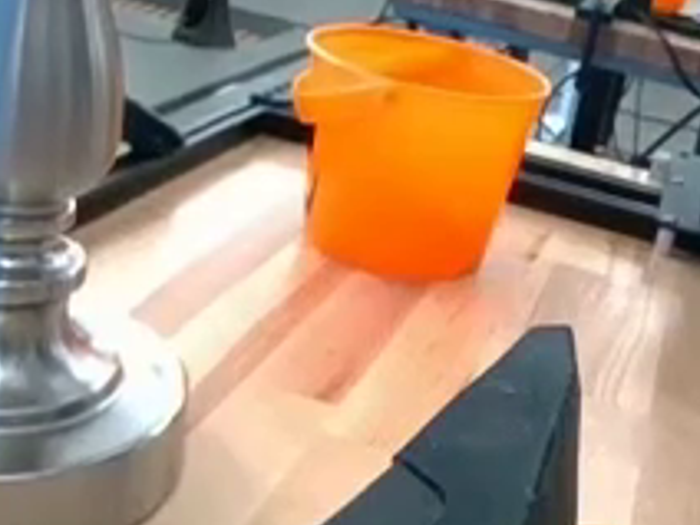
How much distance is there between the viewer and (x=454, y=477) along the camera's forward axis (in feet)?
0.24

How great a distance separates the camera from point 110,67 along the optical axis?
0.37m

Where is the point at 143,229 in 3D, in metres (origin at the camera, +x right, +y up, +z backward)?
(-0.115, 0.020, -0.648)

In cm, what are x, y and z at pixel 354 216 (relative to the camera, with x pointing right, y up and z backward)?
(0.5, 2.8, -63.9)

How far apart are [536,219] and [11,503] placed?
1.617ft

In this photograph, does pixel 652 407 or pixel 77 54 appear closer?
pixel 77 54

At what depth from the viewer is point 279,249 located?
0.66 meters

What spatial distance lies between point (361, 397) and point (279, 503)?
3.62 inches

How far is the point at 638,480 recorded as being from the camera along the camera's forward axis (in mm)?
468

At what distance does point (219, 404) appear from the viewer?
0.49m

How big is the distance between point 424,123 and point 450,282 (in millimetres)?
107

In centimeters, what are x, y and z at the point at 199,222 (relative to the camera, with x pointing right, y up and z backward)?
(-8.7, 2.5, -67.3)

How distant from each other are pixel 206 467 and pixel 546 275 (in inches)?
12.18

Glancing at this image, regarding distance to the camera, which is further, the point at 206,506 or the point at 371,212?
the point at 371,212

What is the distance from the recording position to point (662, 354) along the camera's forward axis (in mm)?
597

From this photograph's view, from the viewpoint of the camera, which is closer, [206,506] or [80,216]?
[206,506]

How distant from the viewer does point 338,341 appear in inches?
21.88

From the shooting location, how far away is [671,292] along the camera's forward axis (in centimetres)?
69.0

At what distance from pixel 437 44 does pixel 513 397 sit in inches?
25.04

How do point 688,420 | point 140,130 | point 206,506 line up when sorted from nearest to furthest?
point 206,506, point 688,420, point 140,130

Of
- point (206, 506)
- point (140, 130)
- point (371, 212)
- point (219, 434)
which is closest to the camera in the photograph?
point (206, 506)

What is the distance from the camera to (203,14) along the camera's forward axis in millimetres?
5082

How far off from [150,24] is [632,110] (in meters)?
3.35
